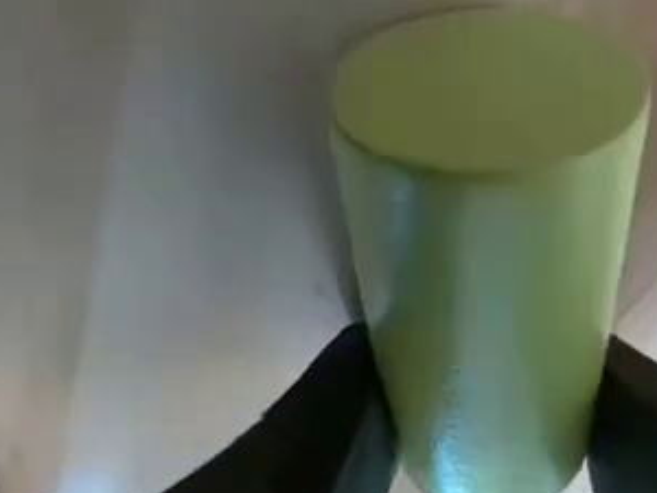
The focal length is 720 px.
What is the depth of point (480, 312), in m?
0.069
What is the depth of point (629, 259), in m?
0.106
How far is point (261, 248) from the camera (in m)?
0.097
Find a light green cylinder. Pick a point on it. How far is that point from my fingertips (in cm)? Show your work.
Where the fingertips would meet: at (488, 360), depth ≈ 10.9 cm
Light green cylinder: at (491, 104), depth ≈ 6.3 cm
Forward = object depth - fingertip depth = 6.3 - 10.9 = -4.6 cm
Right of the fingertips ≈ -0.4 cm
Down from the fingertips ≈ -3.0 cm
Distance = √(forward² + right² + down²) = √((-4.6)² + (-0.4)² + (-3.0)²) = 5.5 cm
